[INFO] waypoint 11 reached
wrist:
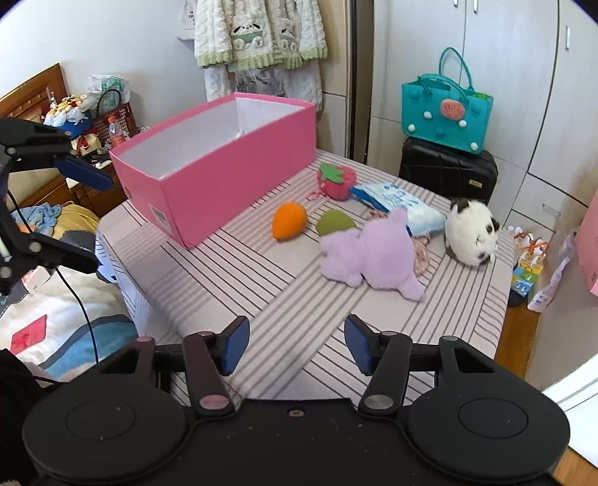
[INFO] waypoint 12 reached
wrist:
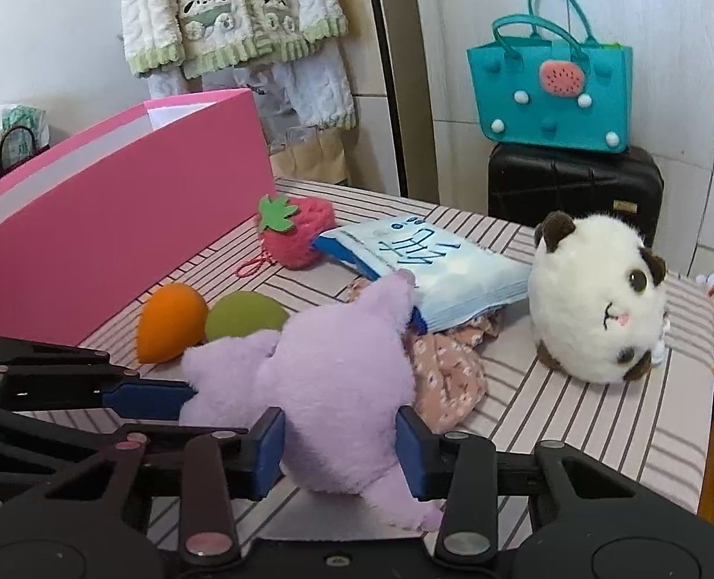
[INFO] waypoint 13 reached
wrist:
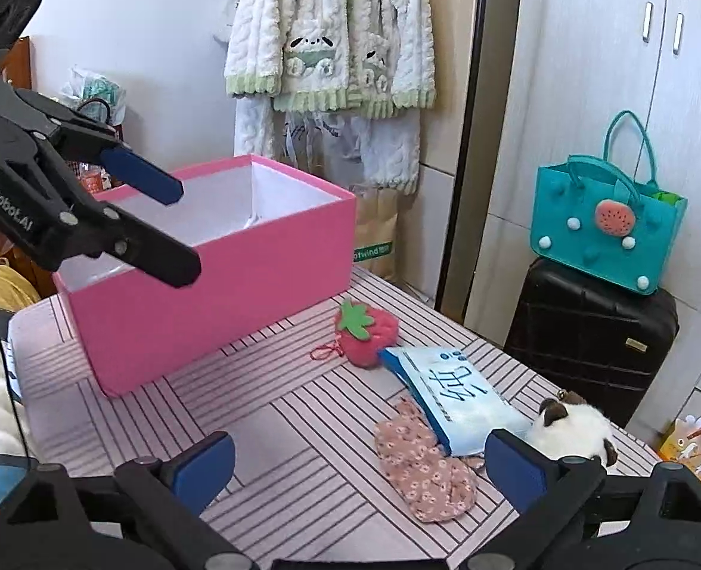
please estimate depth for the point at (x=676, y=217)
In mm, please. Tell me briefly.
Around 646 millimeters.

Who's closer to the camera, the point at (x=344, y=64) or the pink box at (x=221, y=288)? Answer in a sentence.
I'd say the pink box at (x=221, y=288).

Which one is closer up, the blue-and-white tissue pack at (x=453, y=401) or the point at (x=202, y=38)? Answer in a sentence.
It's the blue-and-white tissue pack at (x=453, y=401).

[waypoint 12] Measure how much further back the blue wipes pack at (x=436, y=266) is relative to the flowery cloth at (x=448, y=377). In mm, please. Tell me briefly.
Around 45 millimeters deeper.

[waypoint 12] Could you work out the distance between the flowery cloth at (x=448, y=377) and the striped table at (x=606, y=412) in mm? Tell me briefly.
About 77 millimeters, straight-line.

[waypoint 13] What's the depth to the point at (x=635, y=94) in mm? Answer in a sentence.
The point at (x=635, y=94) sits about 734 millimeters away.

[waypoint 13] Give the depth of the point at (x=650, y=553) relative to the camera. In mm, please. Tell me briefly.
50 millimeters or so.

